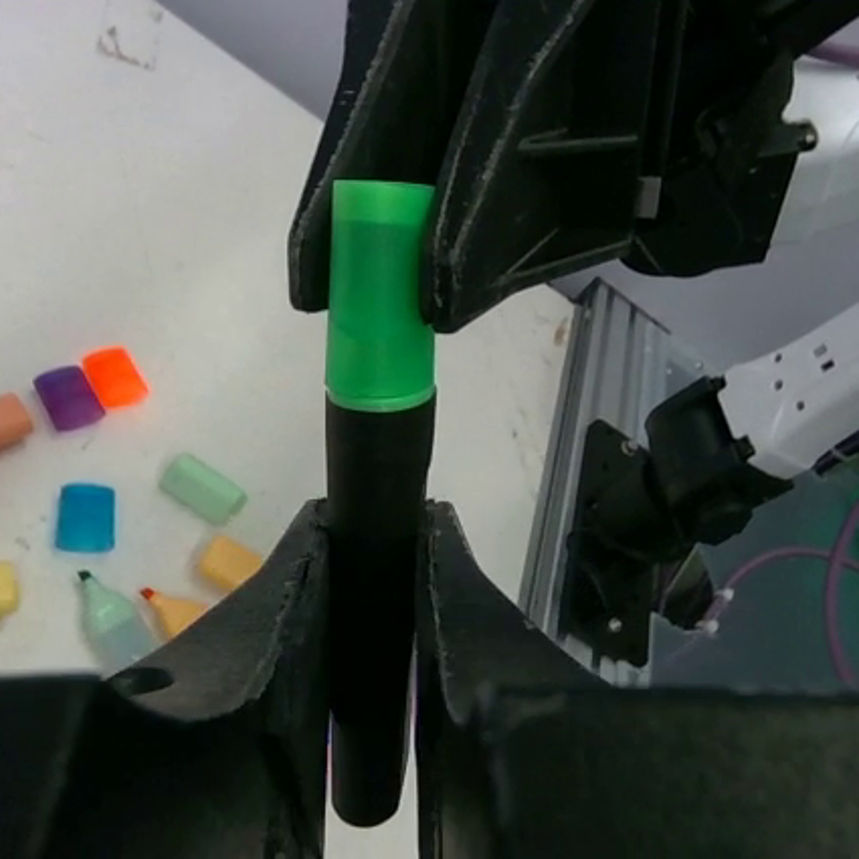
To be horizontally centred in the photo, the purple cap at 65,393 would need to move right.
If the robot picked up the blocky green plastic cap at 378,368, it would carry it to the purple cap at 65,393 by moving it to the left in the frame.
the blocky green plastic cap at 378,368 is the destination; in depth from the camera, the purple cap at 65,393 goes closer
